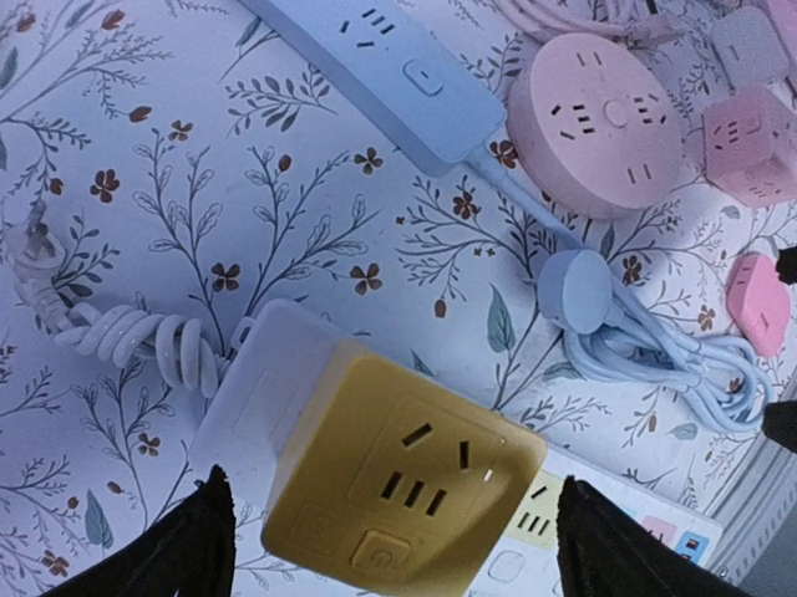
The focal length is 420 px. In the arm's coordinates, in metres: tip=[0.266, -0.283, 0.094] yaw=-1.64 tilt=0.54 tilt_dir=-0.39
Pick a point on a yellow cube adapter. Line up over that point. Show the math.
Yellow cube adapter: pixel (402, 479)
Where the gripper would land: (395, 505)
Offset right in the image ≈ 0.003 m
Offset up in the image ≈ 0.007 m
Image right, in the arm's axes = (cos(yaw), sin(yaw)) = (cos(-1.64), sin(-1.64)) = (-0.069, -0.998)
Image up, in the arm's axes = (-sin(yaw), cos(yaw)) = (0.998, -0.069)
Move = offset right × image right + offset up × image up = 0.003 × (-0.069, -0.998) + 0.007 × (0.998, -0.069) = (0.007, -0.003) m
New position = tip + move = (0.266, -0.283) + (0.007, -0.003) = (0.273, -0.286) m
Distance to move = √(0.007² + (-0.003)²) = 0.008 m
Already lined up (within 0.02 m)? 0.008 < 0.02, so yes
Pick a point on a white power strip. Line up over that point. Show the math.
White power strip: pixel (289, 347)
Where the gripper would land: (395, 505)
Offset right in the image ≈ -0.028 m
Offset up in the image ≈ 0.036 m
Image right, in the arm's axes = (cos(yaw), sin(yaw)) = (cos(-1.64), sin(-1.64)) = (-0.069, -0.998)
Image up, in the arm's axes = (-sin(yaw), cos(yaw)) = (0.998, -0.069)
Move = offset right × image right + offset up × image up = -0.028 × (-0.069, -0.998) + 0.036 × (0.998, -0.069) = (0.038, 0.025) m
New position = tip + move = (0.266, -0.283) + (0.038, 0.025) = (0.304, -0.258) m
Distance to move = √(0.038² + 0.025²) = 0.045 m
Already lined up (within 0.02 m)? 0.045 ≥ 0.02, so no
